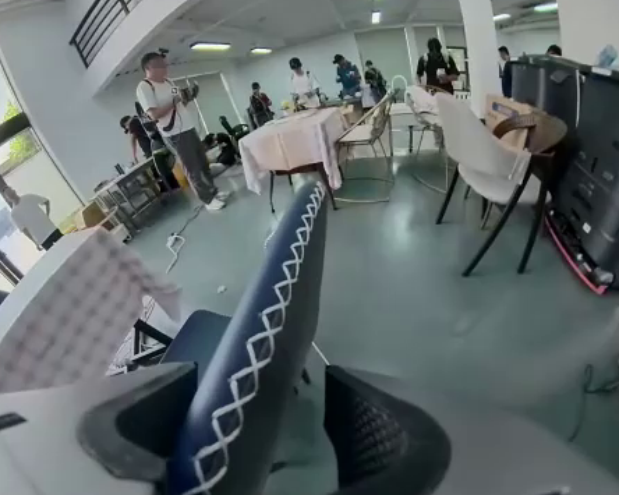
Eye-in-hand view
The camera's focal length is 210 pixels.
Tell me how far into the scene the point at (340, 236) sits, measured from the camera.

141.7 cm

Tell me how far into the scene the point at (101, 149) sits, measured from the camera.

256.1 cm

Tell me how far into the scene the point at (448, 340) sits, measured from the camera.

79.6 cm

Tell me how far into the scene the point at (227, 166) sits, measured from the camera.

458.6 cm

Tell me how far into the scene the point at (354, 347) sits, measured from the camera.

84.2 cm

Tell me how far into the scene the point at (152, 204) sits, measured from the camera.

286.8 cm

